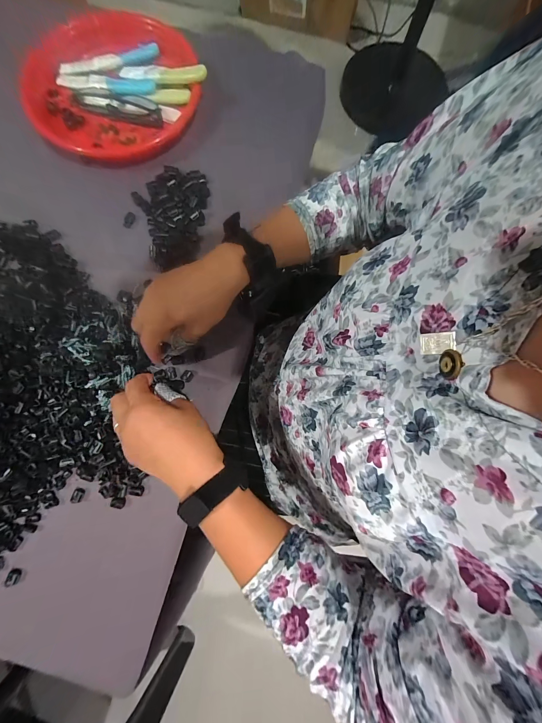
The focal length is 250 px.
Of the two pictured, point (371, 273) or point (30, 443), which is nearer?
point (371, 273)

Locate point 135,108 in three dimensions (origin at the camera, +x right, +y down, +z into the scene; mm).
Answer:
(-204, -381, 379)

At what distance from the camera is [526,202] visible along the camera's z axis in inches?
5.77

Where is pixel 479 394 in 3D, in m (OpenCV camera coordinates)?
(0.118, 0.019, 0.143)

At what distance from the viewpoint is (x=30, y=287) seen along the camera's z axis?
0.32m

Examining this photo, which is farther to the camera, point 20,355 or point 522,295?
point 20,355

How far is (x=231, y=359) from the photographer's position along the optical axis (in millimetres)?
340

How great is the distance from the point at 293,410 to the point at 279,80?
0.59 m

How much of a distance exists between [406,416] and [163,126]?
0.53 m

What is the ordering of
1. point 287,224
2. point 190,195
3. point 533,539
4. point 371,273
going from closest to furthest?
1. point 533,539
2. point 371,273
3. point 287,224
4. point 190,195

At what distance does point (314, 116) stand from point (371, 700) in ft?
2.79

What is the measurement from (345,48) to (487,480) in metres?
2.09

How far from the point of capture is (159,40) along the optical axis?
1.346 feet

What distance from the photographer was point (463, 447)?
0.14 metres

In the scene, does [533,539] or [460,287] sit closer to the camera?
[533,539]

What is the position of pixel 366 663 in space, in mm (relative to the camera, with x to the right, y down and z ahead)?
(67, 211, 176)

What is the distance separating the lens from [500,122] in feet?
0.55

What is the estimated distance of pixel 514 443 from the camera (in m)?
0.13

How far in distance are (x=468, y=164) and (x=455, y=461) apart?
213mm

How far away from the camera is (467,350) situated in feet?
0.54

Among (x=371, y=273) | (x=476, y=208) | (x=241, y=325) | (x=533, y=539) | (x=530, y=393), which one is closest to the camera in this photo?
(x=533, y=539)

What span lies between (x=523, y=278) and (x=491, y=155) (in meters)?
0.10

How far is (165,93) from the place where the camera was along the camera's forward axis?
395mm
